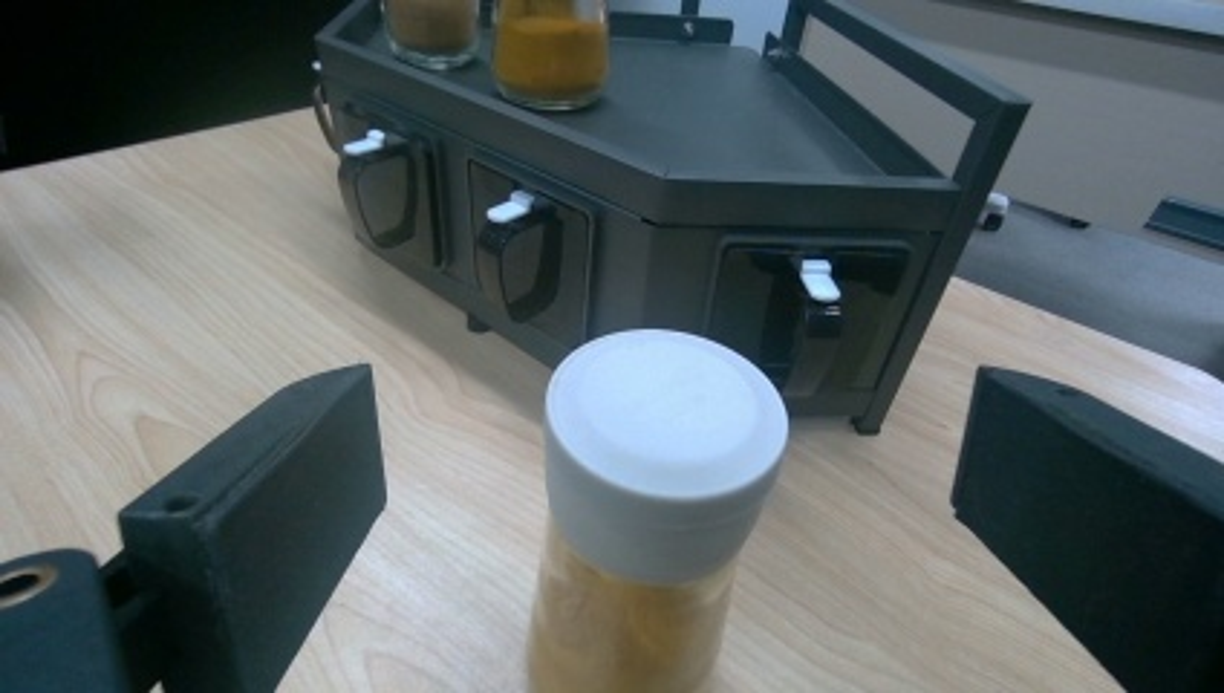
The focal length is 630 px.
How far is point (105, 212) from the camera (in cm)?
50.6
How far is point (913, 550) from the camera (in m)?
0.32
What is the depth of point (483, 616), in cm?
27.5
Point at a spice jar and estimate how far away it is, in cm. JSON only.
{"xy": [665, 414], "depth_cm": 16.4}
